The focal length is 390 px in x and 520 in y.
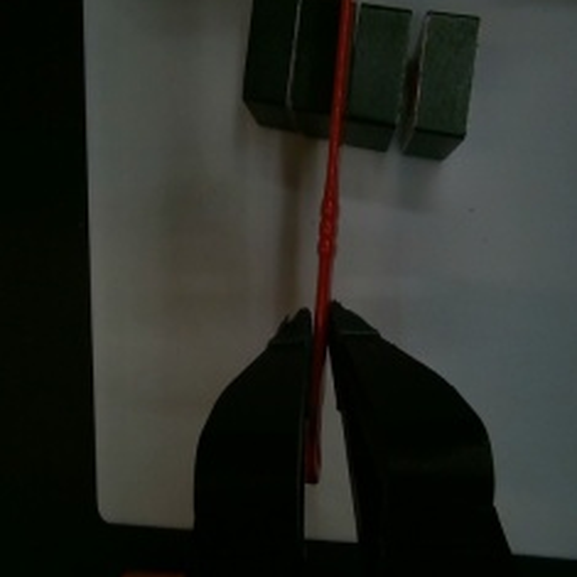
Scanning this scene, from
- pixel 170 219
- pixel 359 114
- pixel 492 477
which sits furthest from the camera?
pixel 170 219

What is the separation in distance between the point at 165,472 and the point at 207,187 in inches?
4.71

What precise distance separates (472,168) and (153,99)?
16.2 centimetres

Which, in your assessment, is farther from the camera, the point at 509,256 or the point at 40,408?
the point at 40,408

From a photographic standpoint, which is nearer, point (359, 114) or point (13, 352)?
point (359, 114)

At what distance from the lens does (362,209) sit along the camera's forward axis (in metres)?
0.19

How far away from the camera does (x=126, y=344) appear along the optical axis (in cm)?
21.3

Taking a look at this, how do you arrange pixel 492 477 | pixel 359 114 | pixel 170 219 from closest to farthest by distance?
pixel 492 477, pixel 359 114, pixel 170 219

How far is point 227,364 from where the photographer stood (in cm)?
20.4

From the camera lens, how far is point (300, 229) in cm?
19.3

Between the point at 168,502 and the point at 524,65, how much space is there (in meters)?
0.24

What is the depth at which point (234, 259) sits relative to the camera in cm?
20.0

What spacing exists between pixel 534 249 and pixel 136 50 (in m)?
0.21

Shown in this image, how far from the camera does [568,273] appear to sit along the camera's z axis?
0.565 feet

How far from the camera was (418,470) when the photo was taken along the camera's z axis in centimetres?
7.0

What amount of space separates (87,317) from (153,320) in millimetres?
40

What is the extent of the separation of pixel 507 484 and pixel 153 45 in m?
0.24

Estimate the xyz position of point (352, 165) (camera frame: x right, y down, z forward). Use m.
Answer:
(0.031, -0.045, 0.187)

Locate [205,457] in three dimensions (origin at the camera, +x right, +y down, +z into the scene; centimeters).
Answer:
(-1.6, 2.4, 7.3)

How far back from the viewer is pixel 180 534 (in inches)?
8.47

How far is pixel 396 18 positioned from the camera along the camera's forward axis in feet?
0.48

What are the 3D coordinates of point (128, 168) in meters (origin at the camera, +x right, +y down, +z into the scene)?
(-0.085, -0.048, 0.206)

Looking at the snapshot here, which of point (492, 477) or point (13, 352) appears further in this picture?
point (13, 352)
